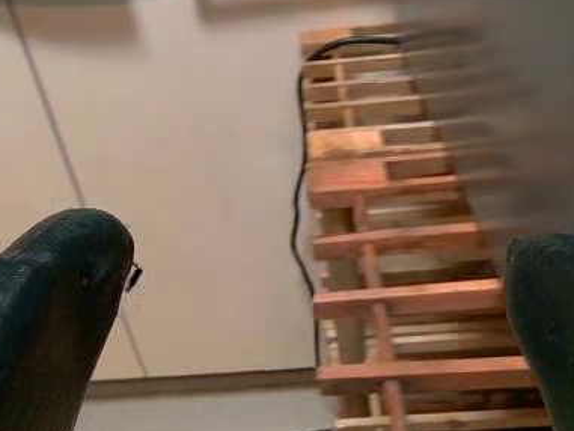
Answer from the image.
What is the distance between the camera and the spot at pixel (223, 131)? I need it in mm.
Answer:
687
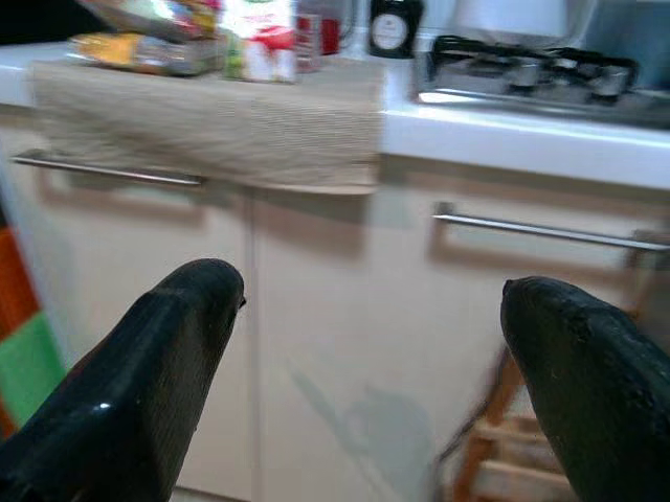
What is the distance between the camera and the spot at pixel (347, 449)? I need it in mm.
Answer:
615
